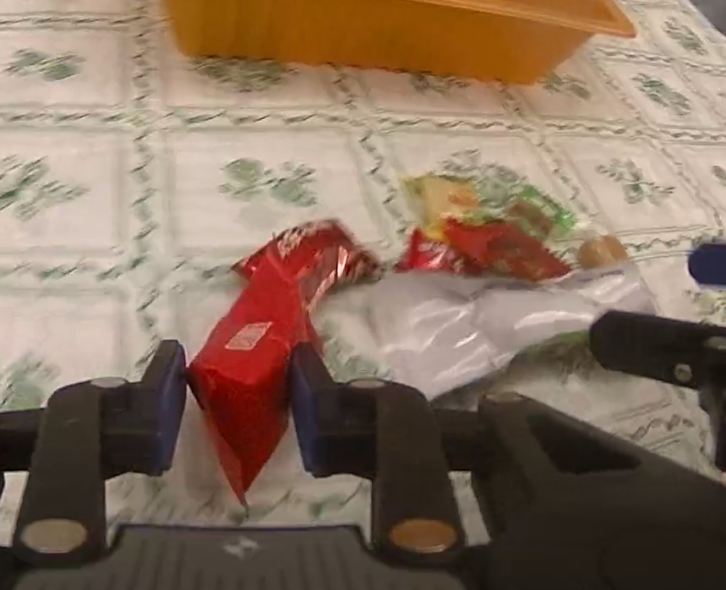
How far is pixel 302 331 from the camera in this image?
15.9cm

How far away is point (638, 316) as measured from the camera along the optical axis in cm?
18.4

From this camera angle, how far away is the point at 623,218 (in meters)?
0.29

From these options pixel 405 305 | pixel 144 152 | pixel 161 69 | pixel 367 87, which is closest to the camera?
pixel 405 305

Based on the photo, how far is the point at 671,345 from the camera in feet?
0.56

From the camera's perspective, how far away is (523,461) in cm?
8.3

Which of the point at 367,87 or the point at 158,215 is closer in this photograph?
the point at 158,215

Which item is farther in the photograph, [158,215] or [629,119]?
[629,119]

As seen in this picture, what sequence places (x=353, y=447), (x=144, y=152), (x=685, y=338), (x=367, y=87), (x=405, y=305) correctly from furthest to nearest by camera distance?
(x=367, y=87), (x=144, y=152), (x=405, y=305), (x=685, y=338), (x=353, y=447)

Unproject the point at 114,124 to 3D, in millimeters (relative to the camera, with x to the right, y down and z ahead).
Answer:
(-105, -72, 247)

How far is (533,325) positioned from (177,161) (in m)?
0.15

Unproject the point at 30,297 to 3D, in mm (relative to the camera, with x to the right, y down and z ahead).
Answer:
(-109, 3, 188)

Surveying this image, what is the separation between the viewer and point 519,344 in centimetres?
20.8

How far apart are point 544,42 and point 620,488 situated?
0.29m

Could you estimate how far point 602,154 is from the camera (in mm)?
325

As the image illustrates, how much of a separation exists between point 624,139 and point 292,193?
21.2 centimetres

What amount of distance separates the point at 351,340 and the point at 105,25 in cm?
21.7

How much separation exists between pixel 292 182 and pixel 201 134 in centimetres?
4.6

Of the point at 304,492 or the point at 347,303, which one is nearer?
the point at 304,492

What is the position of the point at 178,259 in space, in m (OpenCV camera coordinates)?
(-0.065, -0.012, 0.215)

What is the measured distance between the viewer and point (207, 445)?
0.18m

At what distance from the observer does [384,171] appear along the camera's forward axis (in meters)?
0.27

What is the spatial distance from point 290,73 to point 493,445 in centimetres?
25.2
